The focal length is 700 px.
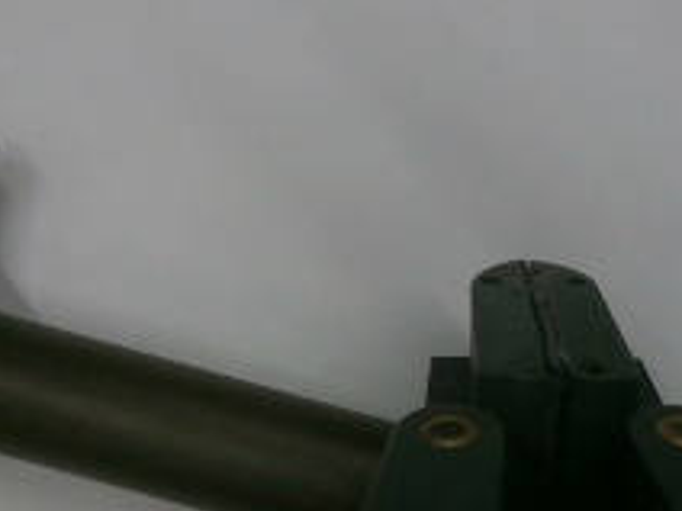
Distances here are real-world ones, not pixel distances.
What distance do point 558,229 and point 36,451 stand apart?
8.7cm

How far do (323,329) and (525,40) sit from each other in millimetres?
71

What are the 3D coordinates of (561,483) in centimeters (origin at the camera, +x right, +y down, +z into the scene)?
(2.4, 2.5, 7.3)

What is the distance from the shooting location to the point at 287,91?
0.442 feet

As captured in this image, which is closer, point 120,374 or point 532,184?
point 120,374

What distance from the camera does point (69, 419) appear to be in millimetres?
85

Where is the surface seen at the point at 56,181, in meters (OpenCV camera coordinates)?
(-0.047, -0.012, 0.129)

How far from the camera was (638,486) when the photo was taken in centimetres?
6.3

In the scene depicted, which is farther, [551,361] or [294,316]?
[294,316]

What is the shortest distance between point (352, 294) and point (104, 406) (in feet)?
0.15

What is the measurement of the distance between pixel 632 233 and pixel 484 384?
0.06 m

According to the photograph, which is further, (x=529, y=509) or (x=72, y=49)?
(x=72, y=49)

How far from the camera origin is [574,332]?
0.08 m

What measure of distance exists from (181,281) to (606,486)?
7.7 centimetres

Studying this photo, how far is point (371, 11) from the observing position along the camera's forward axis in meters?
0.14

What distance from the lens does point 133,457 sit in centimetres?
8.3

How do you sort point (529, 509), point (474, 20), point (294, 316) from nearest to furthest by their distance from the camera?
point (529, 509)
point (294, 316)
point (474, 20)

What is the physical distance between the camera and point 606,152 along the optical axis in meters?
0.13

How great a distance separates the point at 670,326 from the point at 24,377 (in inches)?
3.86

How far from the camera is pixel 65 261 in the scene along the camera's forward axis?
0.407ft

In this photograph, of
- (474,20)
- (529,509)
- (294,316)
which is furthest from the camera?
(474,20)

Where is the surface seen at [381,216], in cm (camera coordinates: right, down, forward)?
(0.8, -0.7, 12.5)

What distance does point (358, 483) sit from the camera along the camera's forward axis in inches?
3.19
